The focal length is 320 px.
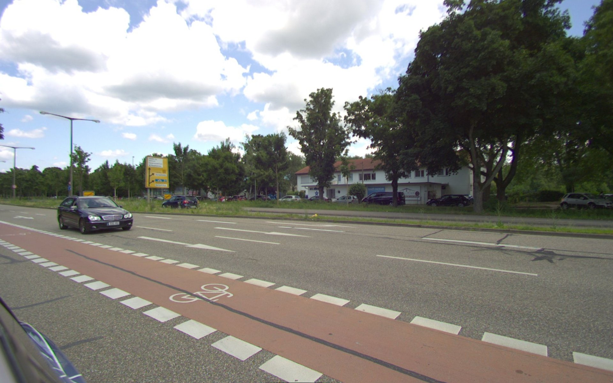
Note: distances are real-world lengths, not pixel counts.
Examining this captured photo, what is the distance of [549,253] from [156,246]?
1003 centimetres

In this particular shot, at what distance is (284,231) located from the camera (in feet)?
39.3

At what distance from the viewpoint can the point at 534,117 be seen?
62.3 feet

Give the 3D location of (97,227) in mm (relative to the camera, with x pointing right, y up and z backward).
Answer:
(-8054, -1436, -12586)

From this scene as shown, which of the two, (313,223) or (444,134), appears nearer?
(313,223)

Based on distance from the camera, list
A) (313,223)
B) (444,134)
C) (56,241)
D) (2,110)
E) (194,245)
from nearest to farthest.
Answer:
(194,245), (56,241), (313,223), (444,134), (2,110)

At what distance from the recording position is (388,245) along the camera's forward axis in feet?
28.4

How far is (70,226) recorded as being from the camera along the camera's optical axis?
12985mm

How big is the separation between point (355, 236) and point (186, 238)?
5.60 meters

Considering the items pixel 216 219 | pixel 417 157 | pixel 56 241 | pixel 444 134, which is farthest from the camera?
pixel 417 157

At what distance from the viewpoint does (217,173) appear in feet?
132

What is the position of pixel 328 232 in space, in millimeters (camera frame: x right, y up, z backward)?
(959, -1477, -11611)

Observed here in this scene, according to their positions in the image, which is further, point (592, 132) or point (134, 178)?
point (134, 178)

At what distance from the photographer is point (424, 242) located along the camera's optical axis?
29.8ft

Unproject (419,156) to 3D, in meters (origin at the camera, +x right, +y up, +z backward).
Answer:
(9.38, 2.64, -25.34)

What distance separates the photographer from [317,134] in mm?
40745

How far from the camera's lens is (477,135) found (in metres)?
20.2

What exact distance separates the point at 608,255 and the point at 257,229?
10327mm

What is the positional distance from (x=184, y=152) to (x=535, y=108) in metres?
42.1

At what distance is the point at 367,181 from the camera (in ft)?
199

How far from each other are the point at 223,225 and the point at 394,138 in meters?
20.8

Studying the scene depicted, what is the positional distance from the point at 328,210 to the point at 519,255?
22402 mm

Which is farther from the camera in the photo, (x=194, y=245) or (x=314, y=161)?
(x=314, y=161)
